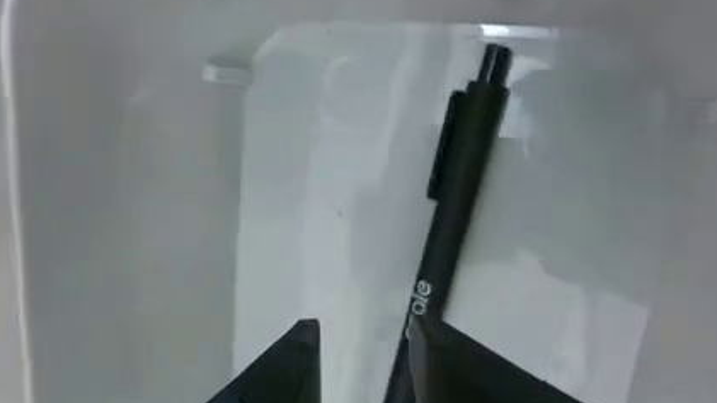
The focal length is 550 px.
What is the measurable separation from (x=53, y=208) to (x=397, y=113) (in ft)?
0.311

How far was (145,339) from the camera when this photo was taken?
0.497ft

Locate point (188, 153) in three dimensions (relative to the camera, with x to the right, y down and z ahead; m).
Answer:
(-0.049, -0.014, 0.156)

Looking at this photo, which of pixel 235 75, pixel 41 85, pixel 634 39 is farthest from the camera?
pixel 235 75

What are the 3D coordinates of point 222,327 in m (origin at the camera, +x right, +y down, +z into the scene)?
(-0.047, 0.044, 0.186)

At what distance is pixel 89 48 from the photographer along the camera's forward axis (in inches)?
4.68

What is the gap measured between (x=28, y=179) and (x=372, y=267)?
3.92 inches

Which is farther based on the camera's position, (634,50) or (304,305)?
(304,305)

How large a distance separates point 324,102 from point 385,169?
27 millimetres

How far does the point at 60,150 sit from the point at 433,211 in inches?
3.94

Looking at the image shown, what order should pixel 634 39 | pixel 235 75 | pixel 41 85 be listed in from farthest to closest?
1. pixel 235 75
2. pixel 634 39
3. pixel 41 85

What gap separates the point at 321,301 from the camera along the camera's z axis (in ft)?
0.592

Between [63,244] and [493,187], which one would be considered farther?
[493,187]

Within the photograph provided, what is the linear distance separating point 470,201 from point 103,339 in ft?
0.347

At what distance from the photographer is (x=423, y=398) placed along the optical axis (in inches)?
3.72

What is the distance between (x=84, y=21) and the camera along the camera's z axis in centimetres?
11.6

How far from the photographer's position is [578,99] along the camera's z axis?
149 mm

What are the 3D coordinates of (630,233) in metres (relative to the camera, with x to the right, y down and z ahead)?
(0.070, 0.009, 0.149)

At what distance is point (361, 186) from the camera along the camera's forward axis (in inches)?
6.69

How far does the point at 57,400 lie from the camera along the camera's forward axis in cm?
12.6

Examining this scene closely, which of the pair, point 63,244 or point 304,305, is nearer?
point 63,244

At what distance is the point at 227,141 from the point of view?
0.171 meters
